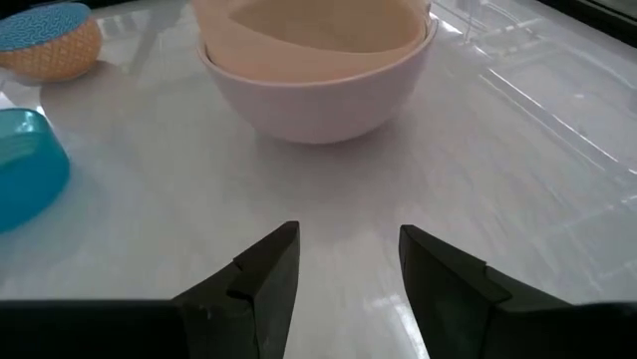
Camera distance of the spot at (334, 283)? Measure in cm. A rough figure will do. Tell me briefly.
Depth: 20 cm.
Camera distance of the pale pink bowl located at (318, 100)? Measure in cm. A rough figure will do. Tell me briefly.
Depth: 21 cm.
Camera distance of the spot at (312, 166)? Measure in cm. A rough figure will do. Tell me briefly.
Depth: 27 cm.
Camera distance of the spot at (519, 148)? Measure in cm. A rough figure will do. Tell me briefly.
Depth: 26 cm.
